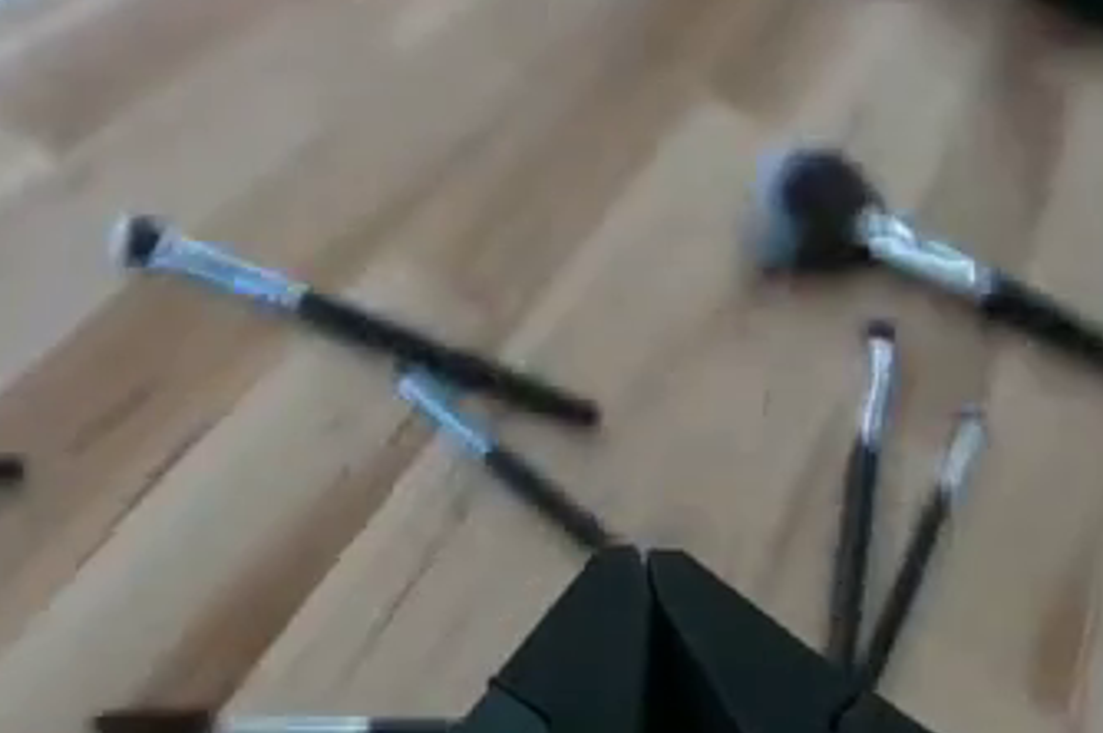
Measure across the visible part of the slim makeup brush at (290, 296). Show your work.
Actual size: about 13.6 cm
Edges: (112, 232), (597, 408)
Size in pixels = sqrt((597 - 112)^2 + (408 - 232)^2) = 516 px
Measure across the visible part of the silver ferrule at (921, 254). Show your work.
Actual size: about 5.0 cm
Edges: (856, 222), (989, 289)
Size in pixels = sqrt((989 - 856)^2 + (289 - 222)^2) = 149 px
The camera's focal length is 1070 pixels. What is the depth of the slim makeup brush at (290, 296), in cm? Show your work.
Depth = focal length * actual size / size in pixels = 1070 * 13.6 / 516 = 28.2 cm
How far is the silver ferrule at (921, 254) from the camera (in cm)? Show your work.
Depth = focal length * actual size / size in pixels = 1070 * 5.0 / 149 = 35.9 cm
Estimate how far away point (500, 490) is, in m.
0.269
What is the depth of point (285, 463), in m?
0.257
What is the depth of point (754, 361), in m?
0.317
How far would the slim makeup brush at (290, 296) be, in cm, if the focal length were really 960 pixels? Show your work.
Depth = focal length * actual size / size in pixels = 960 * 13.6 / 516 = 25.3 cm
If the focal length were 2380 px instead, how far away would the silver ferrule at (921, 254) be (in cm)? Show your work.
Depth = focal length * actual size / size in pixels = 2380 * 5.0 / 149 = 79.9 cm
